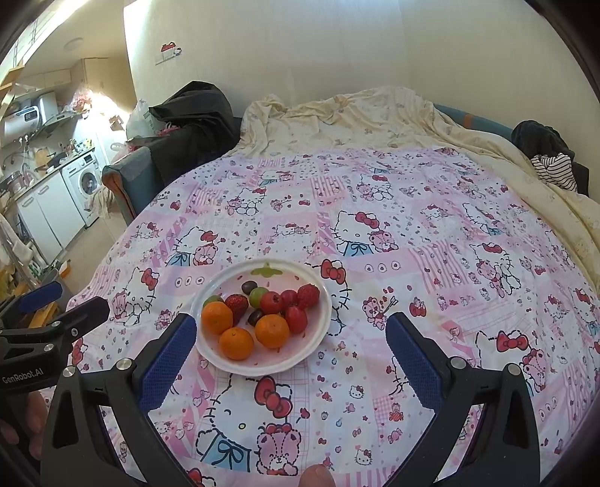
> How far away from the viewer does the spot at pixel <410, 88> sit? Give it in centimetres. Digits only.
117.1
> How far away from the viewer does the spot at pixel <456, 119> sit? Give it in centimetres. Digits only.
84.9
> How far away from the viewer does the spot at pixel <315, 118> sit? Give it in centimetres. Digits only.
119.9
